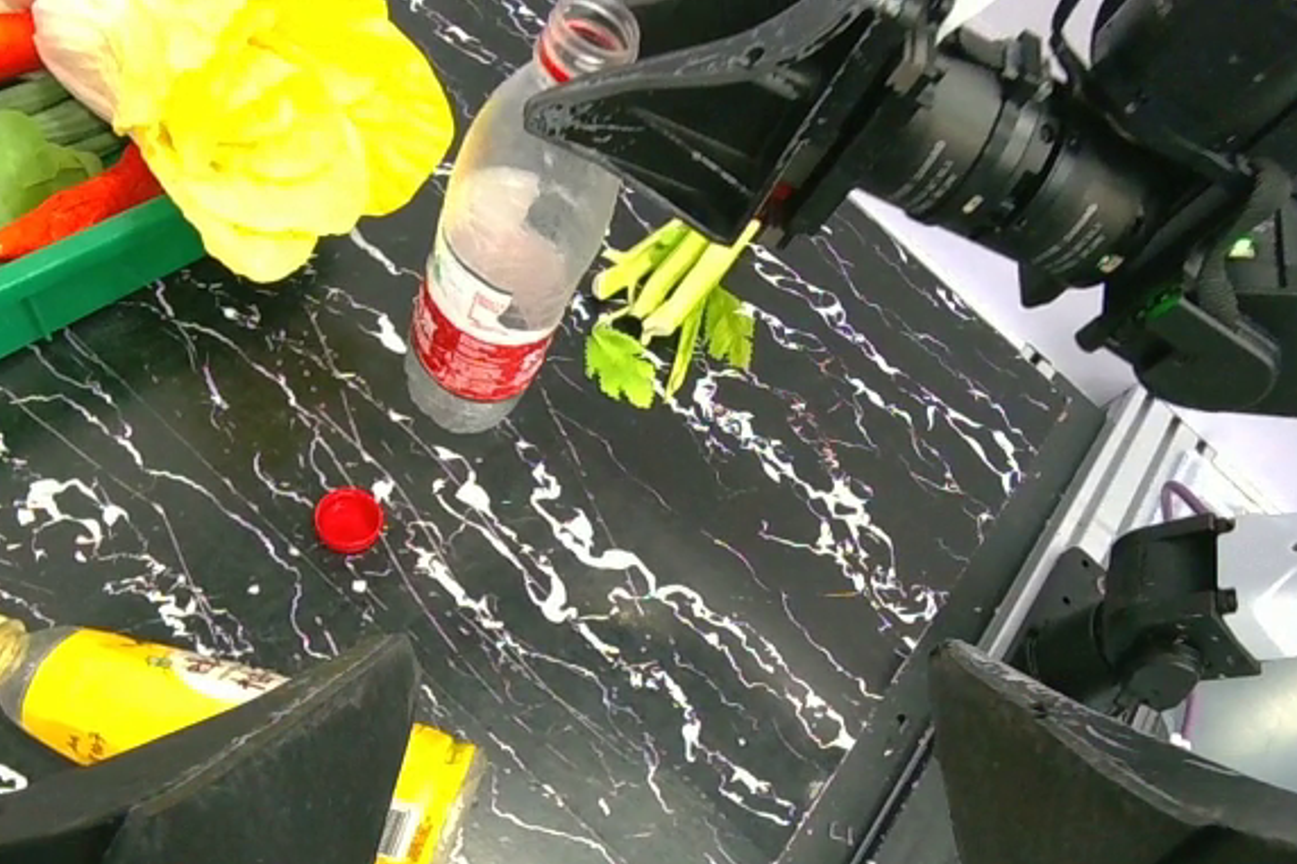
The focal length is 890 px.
Query: For someone facing the lens head-on, which arm, left or right, would have to reach across their body to touch the red cap at column 350, row 520?
(A) left (B) right
Result: (A) left
Query: If a caption for this image read 'the yellow juice bottle at column 125, row 690 is on the right, the red cap at column 350, row 520 is on the left', would the caption contain an error?
(A) yes (B) no
Result: (A) yes
Query: Were the photo reflected across its horizontal midline, where would the yellow juice bottle at column 125, row 690 end up, right or left?
(A) left (B) right
Result: (A) left
Query: Suppose the image is rotated 180 degrees. Which of the yellow juice bottle at column 125, row 690 or the red cap at column 350, row 520 would end up nearer the bottom edge?
(A) the red cap (B) the yellow juice bottle
Result: (A) the red cap
